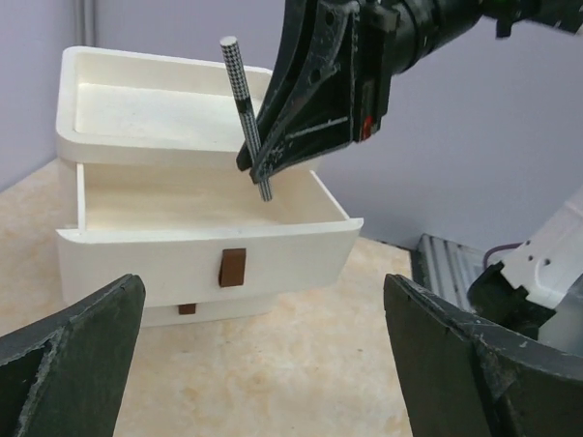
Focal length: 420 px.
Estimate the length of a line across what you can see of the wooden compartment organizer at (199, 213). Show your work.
True size: about 33.5 cm
Edges: (208, 62), (210, 319)
Size in pixels = sqrt((210 - 208)^2 + (319 - 62)^2) = 257 px
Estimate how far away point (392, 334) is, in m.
0.140
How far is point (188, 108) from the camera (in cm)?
50.5
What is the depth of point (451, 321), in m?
0.099
